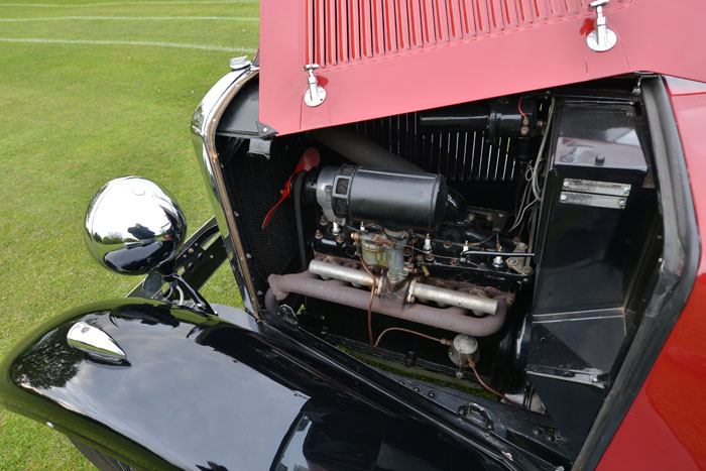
Q: Not the pixel distance, the real one: how far is the engine bay at [465, 240] from the chrome hood latch at [313, 87], in cm? Roughly is fine. Reply in plain English.
A: Just about 43 centimetres.
Q: The chrome hood latch at [313, 87]: how wide, in cm? Roughly is fine. Reply in plain English.
A: Approximately 4 centimetres.
Q: Quick one: depth of the chrome hood latch at [313, 87], in cm? Roughly is fine. Reply in plain English.
A: That's 104 centimetres.
Q: Please give distance of the chrome headlamp bowl at [133, 226] from the black cylindrical canister at [386, 197]. (in cm) Roughly is fine. Reply in plain English.
A: I get 52 centimetres.
Q: Measure the width of the chrome headlamp bowl from the image. (in cm) Roughly is fine. Reply in plain English.
A: The chrome headlamp bowl: about 21 centimetres.
Q: Tell me if the engine bay would slide into a 20 centimetres opening without touching the sides. Reply YES or NO.
A: NO
Q: Camera distance of the engine bay, in cm? Roughly is fine. Reply in plain English.
A: The engine bay sits about 118 centimetres away.
